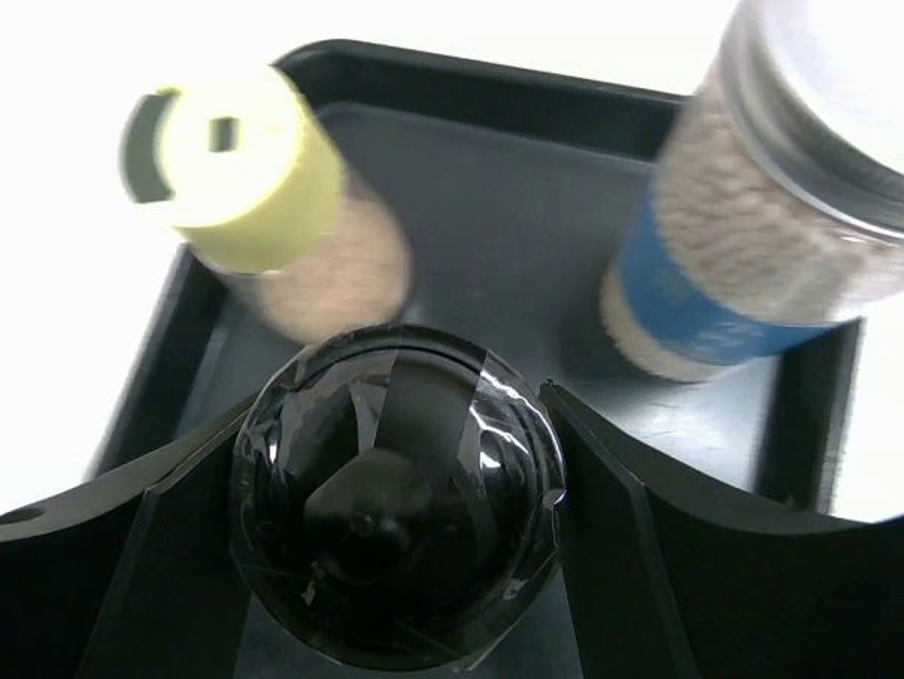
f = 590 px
Operator: Is the pale yellow cap leftwards compared to the claw?
Robot: yes
Operator: gripper has to go right for the blue label?
Robot: yes
Operator: How much approach distance remains between the fingertips and the pale yellow cap in centimeters? No need to be exact.
Robot: 3 centimetres
